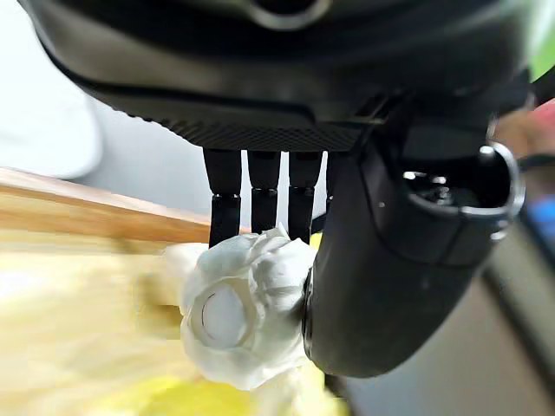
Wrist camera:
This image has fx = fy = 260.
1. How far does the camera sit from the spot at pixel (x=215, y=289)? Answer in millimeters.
95 millimeters
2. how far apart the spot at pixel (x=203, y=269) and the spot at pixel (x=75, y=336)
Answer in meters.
0.118 meters
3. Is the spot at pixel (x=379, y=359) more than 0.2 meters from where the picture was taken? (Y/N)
N
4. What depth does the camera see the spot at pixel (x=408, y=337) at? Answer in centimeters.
6.3 centimeters
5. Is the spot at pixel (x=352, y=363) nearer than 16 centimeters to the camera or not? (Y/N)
Y
